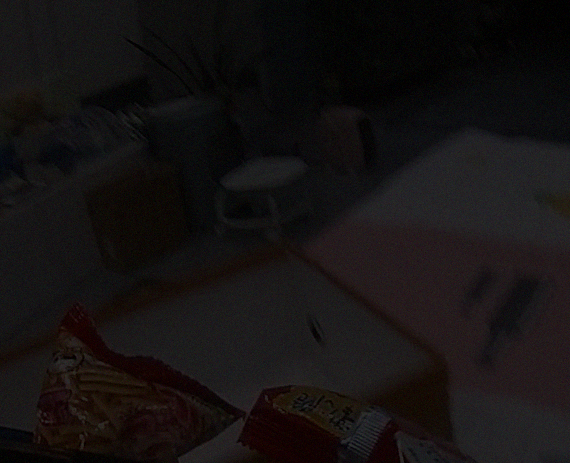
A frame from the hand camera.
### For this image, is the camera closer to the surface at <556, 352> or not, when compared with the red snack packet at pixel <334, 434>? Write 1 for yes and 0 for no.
0

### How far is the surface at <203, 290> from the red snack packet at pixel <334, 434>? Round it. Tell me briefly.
About 35 cm, straight-line.

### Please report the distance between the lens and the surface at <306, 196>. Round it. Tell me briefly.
195 cm from the camera.

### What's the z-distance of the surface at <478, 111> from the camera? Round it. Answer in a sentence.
I'd say 303 cm.

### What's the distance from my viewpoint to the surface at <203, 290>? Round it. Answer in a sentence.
The camera is 49 cm from the surface at <203, 290>.

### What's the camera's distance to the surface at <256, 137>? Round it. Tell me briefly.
About 281 cm.

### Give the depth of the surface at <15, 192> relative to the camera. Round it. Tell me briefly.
Roughly 173 cm from the viewpoint.

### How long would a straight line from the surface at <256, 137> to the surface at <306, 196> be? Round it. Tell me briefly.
Approximately 94 cm.

